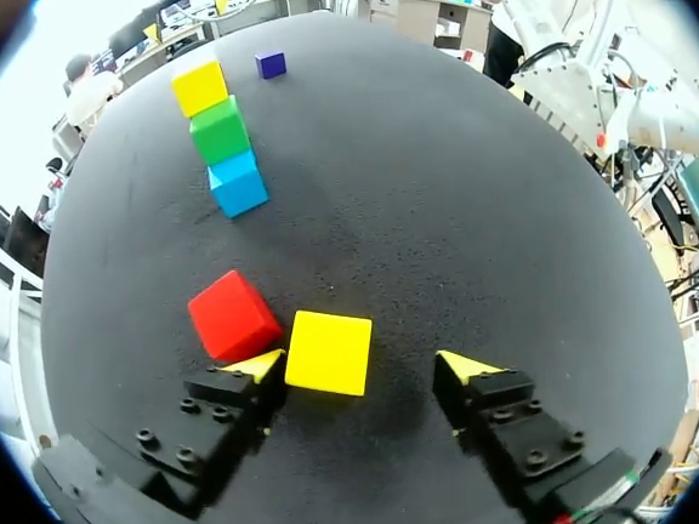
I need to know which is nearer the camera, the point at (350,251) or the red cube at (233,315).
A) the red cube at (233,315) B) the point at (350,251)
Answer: A
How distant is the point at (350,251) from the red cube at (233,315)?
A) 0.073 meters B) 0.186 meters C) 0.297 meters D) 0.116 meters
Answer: A
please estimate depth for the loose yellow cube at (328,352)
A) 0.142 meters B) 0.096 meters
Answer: B
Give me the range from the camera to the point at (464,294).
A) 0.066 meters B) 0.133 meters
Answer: B
